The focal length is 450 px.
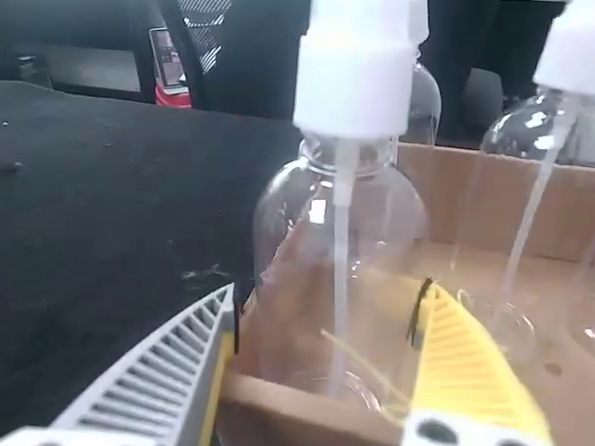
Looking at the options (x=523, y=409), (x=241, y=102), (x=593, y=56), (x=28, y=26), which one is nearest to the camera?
(x=523, y=409)

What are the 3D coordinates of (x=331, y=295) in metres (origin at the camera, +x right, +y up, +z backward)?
(0.009, -0.019, -0.121)

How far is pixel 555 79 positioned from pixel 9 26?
206.7 cm

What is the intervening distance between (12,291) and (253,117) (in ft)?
0.756

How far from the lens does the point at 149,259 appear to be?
0.233m

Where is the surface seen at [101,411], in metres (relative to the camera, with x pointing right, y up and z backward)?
(-0.035, -0.034, -0.081)

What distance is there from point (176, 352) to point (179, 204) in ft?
0.612

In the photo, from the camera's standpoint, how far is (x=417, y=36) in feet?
0.503

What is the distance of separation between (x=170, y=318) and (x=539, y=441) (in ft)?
0.518

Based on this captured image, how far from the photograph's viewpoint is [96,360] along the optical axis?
0.181 m

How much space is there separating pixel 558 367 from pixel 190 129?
291mm

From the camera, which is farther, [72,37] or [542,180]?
[72,37]

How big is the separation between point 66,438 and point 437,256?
7.57 inches

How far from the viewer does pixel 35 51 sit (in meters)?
1.819

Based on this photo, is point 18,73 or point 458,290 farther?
point 18,73

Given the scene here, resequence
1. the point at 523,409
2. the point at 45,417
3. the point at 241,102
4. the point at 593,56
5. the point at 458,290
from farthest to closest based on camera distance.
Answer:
the point at 241,102, the point at 458,290, the point at 45,417, the point at 593,56, the point at 523,409

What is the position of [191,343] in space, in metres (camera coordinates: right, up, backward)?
(-0.024, -0.027, -0.102)

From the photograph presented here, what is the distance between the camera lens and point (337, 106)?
101 mm

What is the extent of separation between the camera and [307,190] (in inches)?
4.50

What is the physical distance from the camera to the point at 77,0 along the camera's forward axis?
158.9 cm

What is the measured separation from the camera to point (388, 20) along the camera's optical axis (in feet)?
0.313

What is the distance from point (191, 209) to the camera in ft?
0.887

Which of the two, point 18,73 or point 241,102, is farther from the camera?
point 18,73
